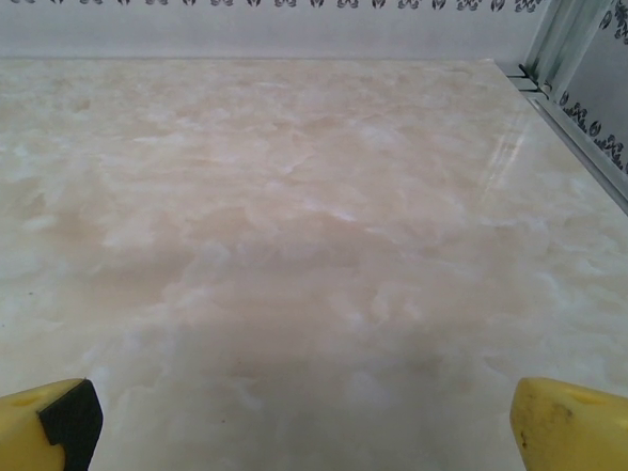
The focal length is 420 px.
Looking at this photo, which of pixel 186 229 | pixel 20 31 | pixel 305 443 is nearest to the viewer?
pixel 305 443

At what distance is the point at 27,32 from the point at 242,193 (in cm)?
31.2

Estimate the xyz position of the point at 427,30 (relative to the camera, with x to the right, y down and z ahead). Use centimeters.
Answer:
(11.6, -20.8, 43.0)

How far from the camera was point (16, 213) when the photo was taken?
0.785ft

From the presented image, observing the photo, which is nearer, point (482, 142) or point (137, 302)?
point (137, 302)

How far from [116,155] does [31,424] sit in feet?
0.80

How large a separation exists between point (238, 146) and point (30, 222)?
0.449ft

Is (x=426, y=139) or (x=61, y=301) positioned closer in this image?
(x=61, y=301)

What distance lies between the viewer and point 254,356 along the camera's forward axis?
187 millimetres

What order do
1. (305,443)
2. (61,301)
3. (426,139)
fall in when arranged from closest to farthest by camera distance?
1. (305,443)
2. (61,301)
3. (426,139)

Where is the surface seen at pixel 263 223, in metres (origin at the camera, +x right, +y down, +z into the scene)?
(-0.030, -0.007, 0.245)

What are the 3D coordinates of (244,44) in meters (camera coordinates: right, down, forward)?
(-0.070, -0.191, 0.420)

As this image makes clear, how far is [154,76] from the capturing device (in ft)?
1.19

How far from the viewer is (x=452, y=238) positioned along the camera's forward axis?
0.24 m

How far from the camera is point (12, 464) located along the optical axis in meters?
0.07

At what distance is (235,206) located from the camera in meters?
0.25

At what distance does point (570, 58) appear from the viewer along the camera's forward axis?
429 mm

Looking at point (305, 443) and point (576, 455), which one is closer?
point (576, 455)

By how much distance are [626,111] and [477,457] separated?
36.0 centimetres

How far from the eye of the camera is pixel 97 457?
0.15 m

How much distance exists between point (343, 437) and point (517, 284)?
0.12 m

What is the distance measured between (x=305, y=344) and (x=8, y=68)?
367 millimetres

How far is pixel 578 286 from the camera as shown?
0.741ft
